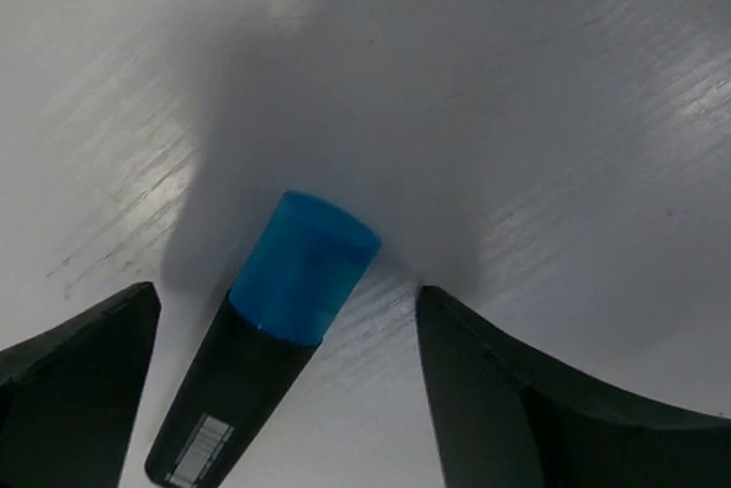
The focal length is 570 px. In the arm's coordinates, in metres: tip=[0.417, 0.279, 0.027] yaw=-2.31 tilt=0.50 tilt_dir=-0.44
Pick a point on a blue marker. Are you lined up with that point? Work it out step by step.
Blue marker: pixel (312, 254)
Where the gripper would land: (284, 300)
Offset right in the picture: about 0.009 m
Offset up in the picture: about 0.017 m
Picture right, in the arm's axes = (cos(yaw), sin(yaw)) = (cos(-2.31), sin(-2.31)) = (-0.674, -0.739)
Picture up, in the arm's axes = (-sin(yaw), cos(yaw)) = (0.739, -0.674)
Move = offset right * picture right + offset up * picture up = 0.009 * (-0.674, -0.739) + 0.017 * (0.739, -0.674) = (0.006, -0.018) m
New position = tip + move = (0.417, 0.279) + (0.006, -0.018) = (0.423, 0.261) m
Distance to move = sqrt(0.006^2 + (-0.018)^2) = 0.019 m
Lined up (within 0.02 m)? 0.019 < 0.02, so yes
